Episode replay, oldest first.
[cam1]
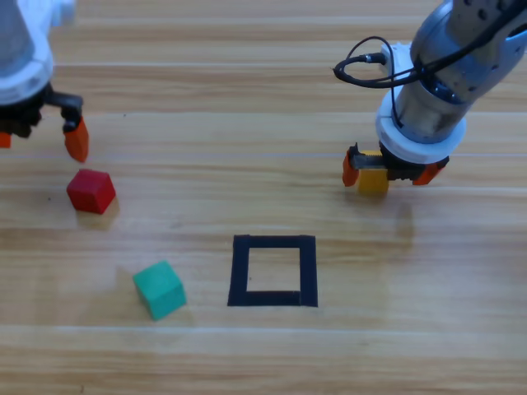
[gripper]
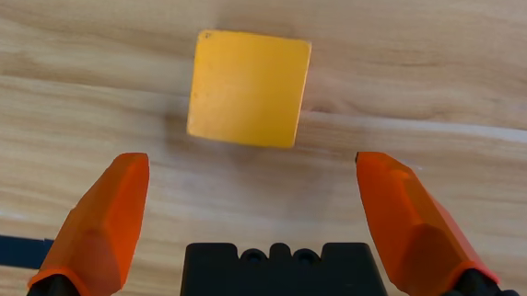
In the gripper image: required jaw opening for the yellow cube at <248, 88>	4 centimeters
